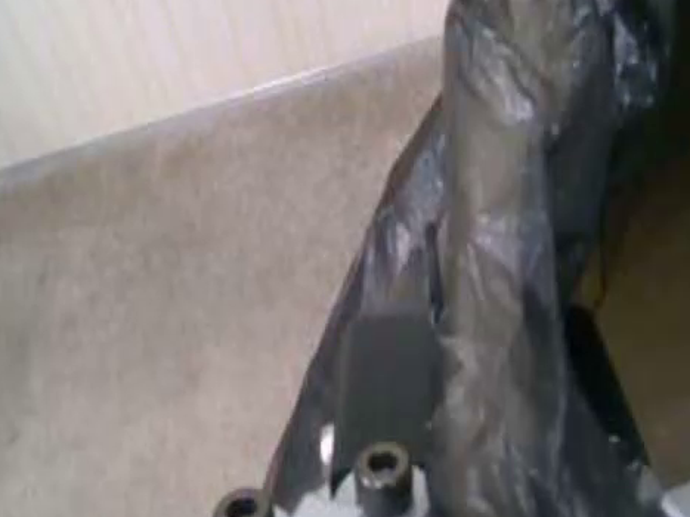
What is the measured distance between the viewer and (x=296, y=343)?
2.240ft

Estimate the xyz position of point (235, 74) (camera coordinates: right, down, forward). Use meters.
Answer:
(-0.128, -0.164, 0.880)

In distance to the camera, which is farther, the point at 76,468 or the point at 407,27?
the point at 407,27

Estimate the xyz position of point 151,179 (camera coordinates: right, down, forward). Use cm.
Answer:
(-22.2, -6.8, 86.1)

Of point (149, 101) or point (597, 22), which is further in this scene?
point (149, 101)

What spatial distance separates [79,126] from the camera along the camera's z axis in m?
0.897

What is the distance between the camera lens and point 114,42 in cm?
84.0

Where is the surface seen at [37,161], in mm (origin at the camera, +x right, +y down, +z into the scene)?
(-374, -89, 918)

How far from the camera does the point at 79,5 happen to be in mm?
811

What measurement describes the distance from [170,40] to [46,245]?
0.727 feet

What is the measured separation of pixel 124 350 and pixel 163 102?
0.873 feet

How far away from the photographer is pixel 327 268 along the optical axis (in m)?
0.720

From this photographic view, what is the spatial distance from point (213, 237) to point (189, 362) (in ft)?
0.412

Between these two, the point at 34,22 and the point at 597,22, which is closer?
the point at 597,22

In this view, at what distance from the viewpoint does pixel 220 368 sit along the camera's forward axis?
68.3 centimetres

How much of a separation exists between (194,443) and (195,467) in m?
0.020

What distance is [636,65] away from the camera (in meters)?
0.121

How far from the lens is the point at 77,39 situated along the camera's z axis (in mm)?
833

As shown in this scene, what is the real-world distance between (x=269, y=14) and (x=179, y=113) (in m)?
0.152

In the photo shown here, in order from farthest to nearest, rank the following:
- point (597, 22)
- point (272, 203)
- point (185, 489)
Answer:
1. point (272, 203)
2. point (185, 489)
3. point (597, 22)

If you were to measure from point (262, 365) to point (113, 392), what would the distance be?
0.146 meters

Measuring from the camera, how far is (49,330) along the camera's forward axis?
0.761m

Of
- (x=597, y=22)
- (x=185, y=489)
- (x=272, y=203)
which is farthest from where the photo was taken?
(x=272, y=203)
